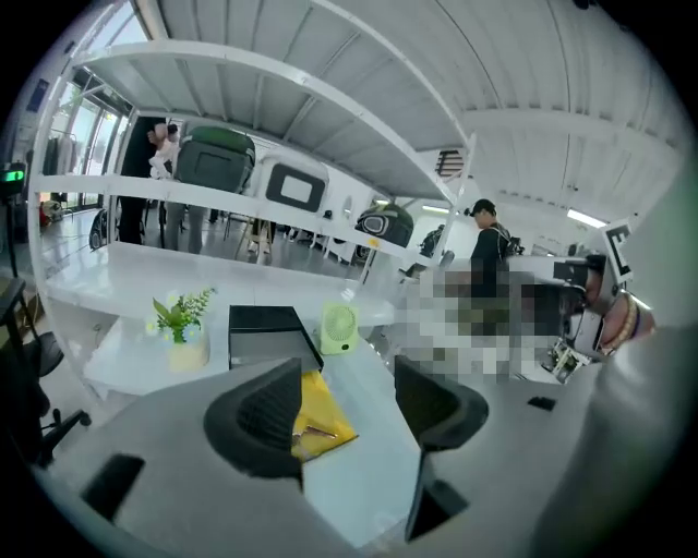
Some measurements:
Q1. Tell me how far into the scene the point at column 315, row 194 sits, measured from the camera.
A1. The point at column 315, row 194 sits about 65.6 cm away.

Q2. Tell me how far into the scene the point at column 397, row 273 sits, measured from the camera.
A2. The point at column 397, row 273 sits about 158.6 cm away.

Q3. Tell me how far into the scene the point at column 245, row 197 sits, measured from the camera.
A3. The point at column 245, row 197 sits about 38.3 cm away.

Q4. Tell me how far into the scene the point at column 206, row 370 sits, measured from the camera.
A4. The point at column 206, row 370 sits about 29.0 cm away.

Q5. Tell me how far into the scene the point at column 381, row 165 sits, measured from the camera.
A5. The point at column 381, row 165 sits about 80.3 cm away.

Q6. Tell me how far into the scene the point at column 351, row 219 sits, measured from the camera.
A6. The point at column 351, row 219 sits about 402.9 cm away.

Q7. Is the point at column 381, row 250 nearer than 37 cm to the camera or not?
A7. No.

